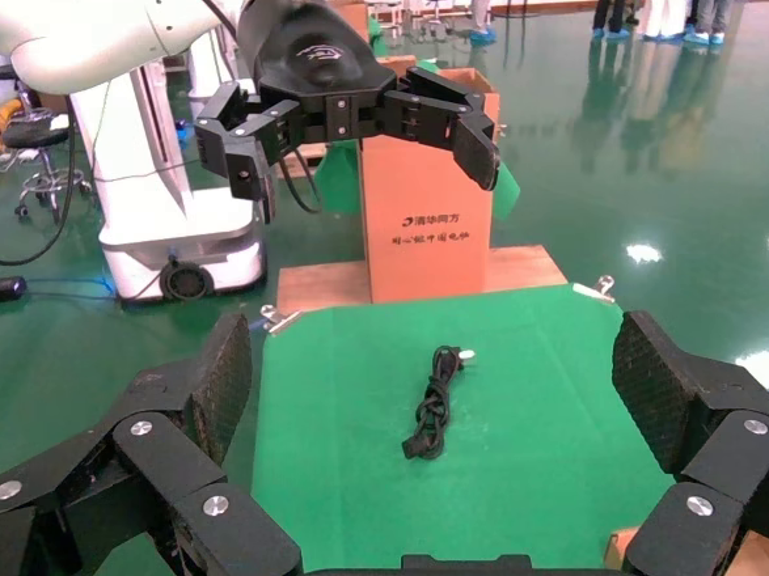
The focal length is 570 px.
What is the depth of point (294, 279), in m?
2.18
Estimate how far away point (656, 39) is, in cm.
494.4
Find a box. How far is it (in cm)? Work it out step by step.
Location: (425, 204)
Edge pixels: (364, 220), (491, 214)
Span in pixels = sqrt((491 - 364)^2 + (220 - 214)^2) = 127 px
Real span ≈ 38.6 cm
Distance = focal length * real span / span in pixels = 570 * 38.6 / 127 = 173.2 cm
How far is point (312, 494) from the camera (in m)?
0.66
